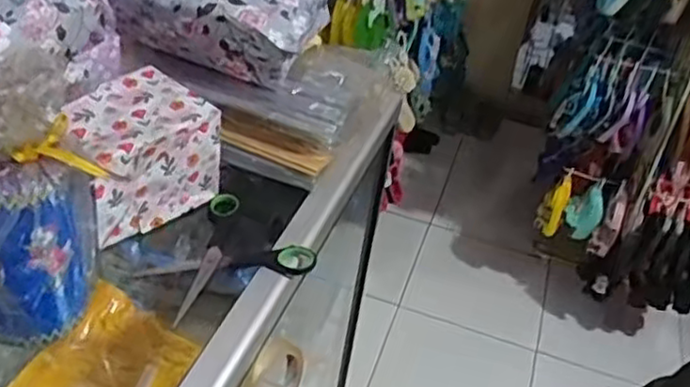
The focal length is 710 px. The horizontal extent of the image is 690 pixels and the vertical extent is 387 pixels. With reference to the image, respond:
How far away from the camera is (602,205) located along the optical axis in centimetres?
184.7

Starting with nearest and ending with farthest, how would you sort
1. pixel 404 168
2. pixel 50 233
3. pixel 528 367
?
pixel 50 233 < pixel 528 367 < pixel 404 168

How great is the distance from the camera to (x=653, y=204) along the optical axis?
1.800 meters

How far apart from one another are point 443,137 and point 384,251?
24.92 inches

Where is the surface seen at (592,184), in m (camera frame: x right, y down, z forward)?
(0.639, -0.023, 1.838)

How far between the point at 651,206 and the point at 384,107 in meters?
1.214

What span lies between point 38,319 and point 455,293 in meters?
1.642

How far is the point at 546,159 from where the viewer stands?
1934 millimetres

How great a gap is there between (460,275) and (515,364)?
33.4cm

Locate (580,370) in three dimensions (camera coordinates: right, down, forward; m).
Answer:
(0.616, 0.464, 1.863)

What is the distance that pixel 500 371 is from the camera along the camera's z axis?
1868 millimetres

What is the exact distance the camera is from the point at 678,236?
1.793 meters

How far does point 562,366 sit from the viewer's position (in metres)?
1.875

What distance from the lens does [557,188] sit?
180.8 centimetres

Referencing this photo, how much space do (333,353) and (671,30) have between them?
3.503 ft

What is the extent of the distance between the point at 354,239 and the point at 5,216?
0.618m

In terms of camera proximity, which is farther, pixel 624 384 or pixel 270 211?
pixel 624 384

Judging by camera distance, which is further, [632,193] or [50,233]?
[632,193]

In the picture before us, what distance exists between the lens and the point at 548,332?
6.405ft

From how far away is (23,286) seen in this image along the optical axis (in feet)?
1.602

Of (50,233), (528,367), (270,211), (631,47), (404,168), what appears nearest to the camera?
(50,233)

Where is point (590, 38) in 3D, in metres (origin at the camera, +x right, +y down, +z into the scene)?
(0.693, -0.436, 2.009)

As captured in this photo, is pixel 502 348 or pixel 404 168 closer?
pixel 502 348
